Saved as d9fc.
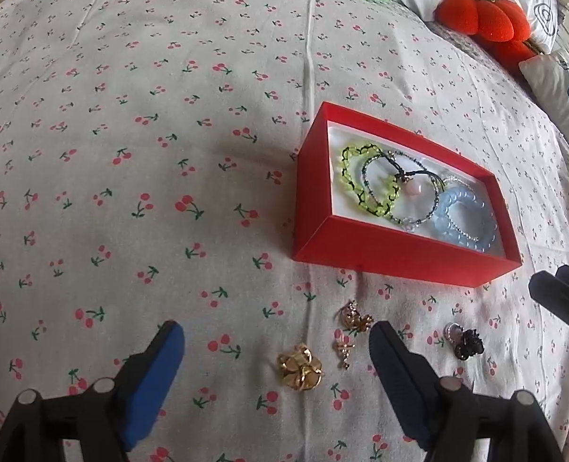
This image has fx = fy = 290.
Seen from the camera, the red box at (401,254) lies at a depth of 16.6 centimetres.
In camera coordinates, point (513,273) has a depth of 23.7 centimetres.
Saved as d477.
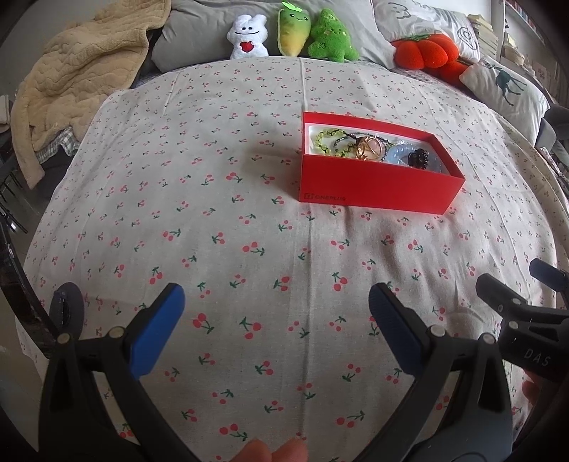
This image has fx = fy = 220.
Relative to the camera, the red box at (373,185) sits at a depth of 18.6 centimetres.
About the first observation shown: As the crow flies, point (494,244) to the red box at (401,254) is 10.5 centimetres.
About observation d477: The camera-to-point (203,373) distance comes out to 11.8 centimetres.
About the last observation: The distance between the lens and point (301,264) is 17.4 centimetres.
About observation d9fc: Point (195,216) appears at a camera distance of 16.9 centimetres.
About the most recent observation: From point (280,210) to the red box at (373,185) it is 9.1 centimetres.
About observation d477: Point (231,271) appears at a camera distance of 17.2 centimetres.
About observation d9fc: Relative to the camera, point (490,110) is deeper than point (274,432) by 23.7 centimetres.
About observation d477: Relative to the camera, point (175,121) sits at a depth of 32.9 centimetres.
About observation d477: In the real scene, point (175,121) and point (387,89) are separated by 43.7 centimetres, point to point.
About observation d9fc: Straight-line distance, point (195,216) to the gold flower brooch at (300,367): 10.8 centimetres.
